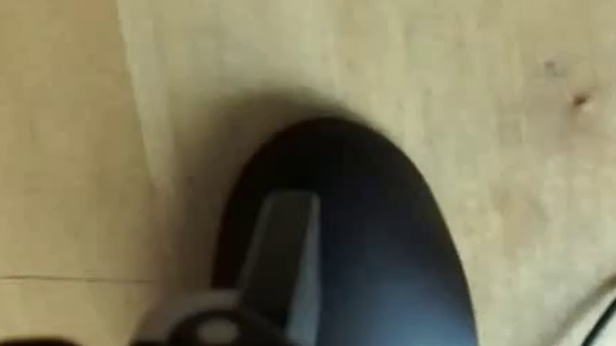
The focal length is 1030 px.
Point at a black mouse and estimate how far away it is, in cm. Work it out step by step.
Pixel: (378, 314)
Edge pixels: (243, 168), (478, 342)
Apparent size = √((478 − 243)² + (342 − 168)²) = 292 px
Real size ≈ 6.6 cm
Distance from the camera = focal length × real size ÷ apparent size = 1030 × 6.6 ÷ 292 = 23.3 cm
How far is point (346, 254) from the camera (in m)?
0.221
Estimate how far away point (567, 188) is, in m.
0.252
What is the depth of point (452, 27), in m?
0.240
